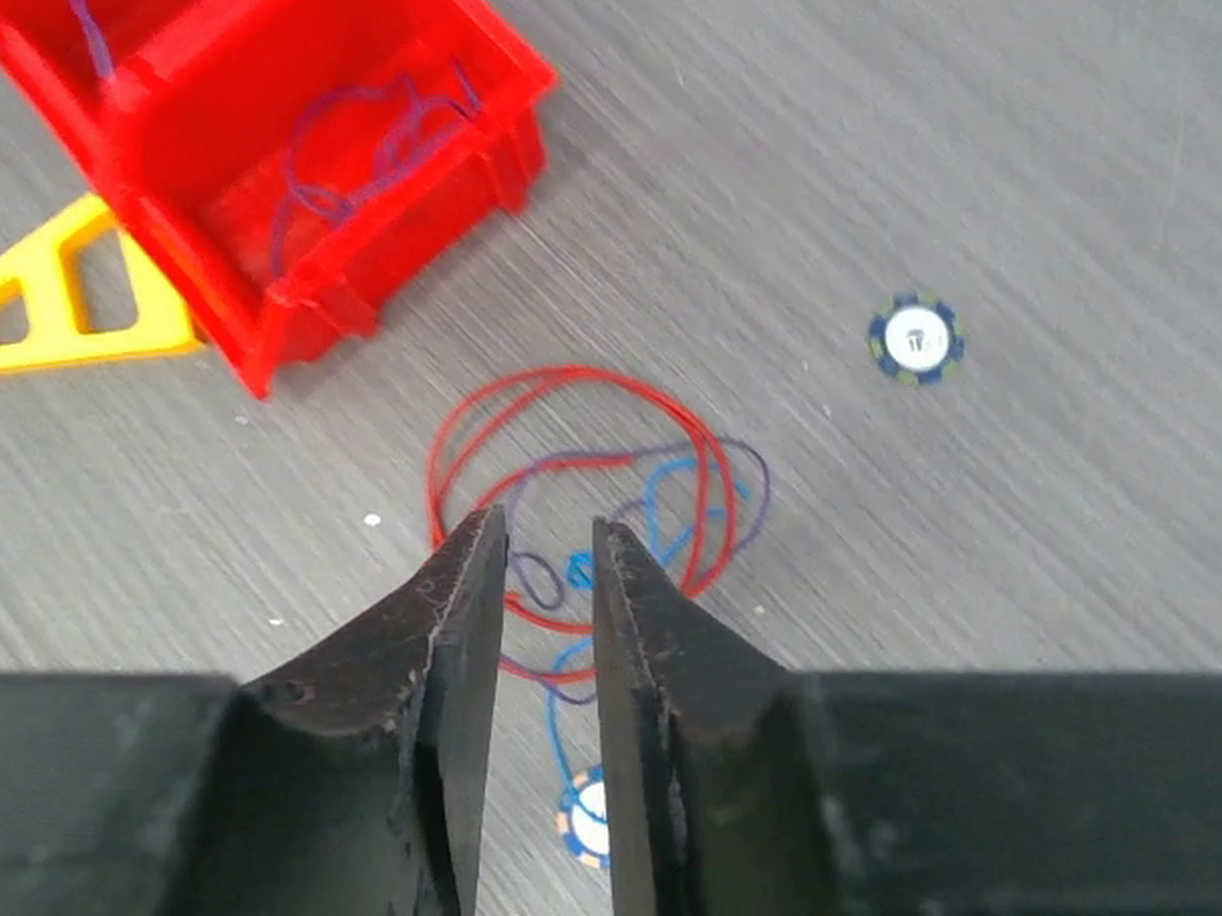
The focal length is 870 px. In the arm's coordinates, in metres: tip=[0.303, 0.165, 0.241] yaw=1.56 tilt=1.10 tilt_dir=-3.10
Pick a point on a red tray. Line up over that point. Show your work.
Red tray: pixel (304, 115)
Spot straight below the gripper: (611, 591)
Error right in the picture ≈ -0.146 m
Error up in the picture ≈ 0.225 m
Picture right, in the arm's axes = (cos(yaw), sin(yaw)) = (cos(1.56), sin(1.56)) = (0.011, 1.000)
Picture up, in the arm's axes = (-sin(yaw), cos(yaw)) = (-1.000, 0.011)
Move = error right × picture right + error up × picture up = -0.146 × (0.011, 1.000) + 0.225 × (-1.000, 0.011) = (-0.227, -0.144) m
Target = tip + move = (0.303, 0.165) + (-0.227, -0.144) = (0.076, 0.021) m
Distance to move = √((-0.227)² + (-0.144)²) = 0.269 m
Already lined up (within 0.02 m)? 0.269 ≥ 0.02, so no
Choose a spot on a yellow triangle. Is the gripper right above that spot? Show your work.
Yellow triangle: pixel (33, 272)
Spot straight below the gripper: (611, 591)
Error right in the picture ≈ -0.277 m
Error up in the picture ≈ 0.149 m
Picture right, in the arm's axes = (cos(yaw), sin(yaw)) = (cos(1.56), sin(1.56)) = (0.011, 1.000)
Picture up, in the arm's axes = (-sin(yaw), cos(yaw)) = (-1.000, 0.011)
Move = error right × picture right + error up × picture up = -0.277 × (0.011, 1.000) + 0.149 × (-1.000, 0.011) = (-0.152, -0.275) m
Target = tip + move = (0.303, 0.165) + (-0.152, -0.275) = (0.151, -0.110) m
Distance to move = √((-0.152)² + (-0.275)²) = 0.314 m
Lined up (within 0.02 m)? 0.314 ≥ 0.02, so no
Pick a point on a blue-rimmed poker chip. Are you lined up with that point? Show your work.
Blue-rimmed poker chip: pixel (917, 341)
Spot straight below the gripper: (611, 591)
Error right in the picture ≈ 0.134 m
Error up in the picture ≈ 0.106 m
Picture right, in the arm's axes = (cos(yaw), sin(yaw)) = (cos(1.56), sin(1.56)) = (0.011, 1.000)
Picture up, in the arm's axes = (-sin(yaw), cos(yaw)) = (-1.000, 0.011)
Move = error right × picture right + error up × picture up = 0.134 × (0.011, 1.000) + 0.106 × (-1.000, 0.011) = (-0.105, 0.135) m
Target = tip + move = (0.303, 0.165) + (-0.105, 0.135) = (0.198, 0.300) m
Distance to move = √((-0.105)² + 0.135²) = 0.171 m
Lined up (within 0.02 m)? 0.171 ≥ 0.02, so no
